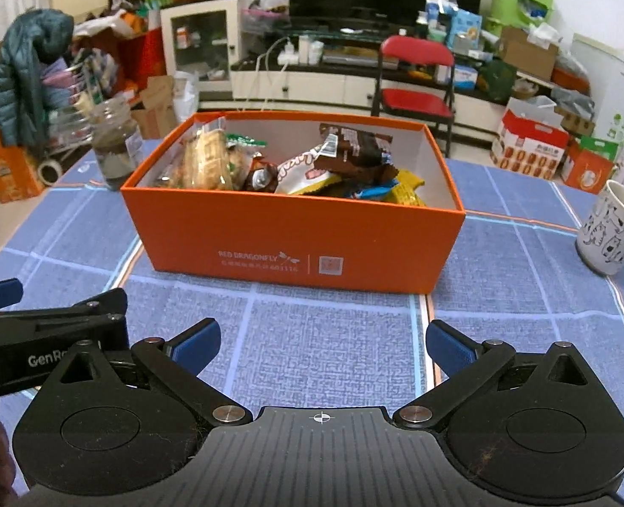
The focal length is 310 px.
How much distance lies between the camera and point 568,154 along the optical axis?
1.175 metres

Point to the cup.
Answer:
[612,232]

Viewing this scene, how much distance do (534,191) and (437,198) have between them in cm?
30.6

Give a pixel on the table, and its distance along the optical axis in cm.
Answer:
(328, 355), 25.1 cm

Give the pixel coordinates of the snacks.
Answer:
(316, 171)

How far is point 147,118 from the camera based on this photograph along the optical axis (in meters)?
1.248

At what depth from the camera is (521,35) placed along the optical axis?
1.024 metres

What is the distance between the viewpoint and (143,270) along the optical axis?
0.310m

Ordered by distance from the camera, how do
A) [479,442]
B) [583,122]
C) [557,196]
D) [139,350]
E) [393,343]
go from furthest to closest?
[583,122] > [557,196] > [393,343] > [139,350] > [479,442]

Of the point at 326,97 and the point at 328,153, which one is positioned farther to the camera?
the point at 326,97

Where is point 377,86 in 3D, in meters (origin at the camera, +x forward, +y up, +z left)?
(1.125, 0.670, -0.258)

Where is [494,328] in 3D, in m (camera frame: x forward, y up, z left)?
(0.263, -0.074, -0.175)

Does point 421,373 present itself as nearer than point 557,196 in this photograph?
Yes

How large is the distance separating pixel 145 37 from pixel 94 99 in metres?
0.514

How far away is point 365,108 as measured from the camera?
54.52 inches

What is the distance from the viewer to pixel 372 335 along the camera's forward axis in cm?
26.4

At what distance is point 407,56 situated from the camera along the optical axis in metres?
1.051

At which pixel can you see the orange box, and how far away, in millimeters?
(293, 240), 253 millimeters

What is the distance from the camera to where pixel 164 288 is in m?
0.294

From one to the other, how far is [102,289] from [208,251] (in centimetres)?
14.2

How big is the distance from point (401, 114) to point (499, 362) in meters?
1.141
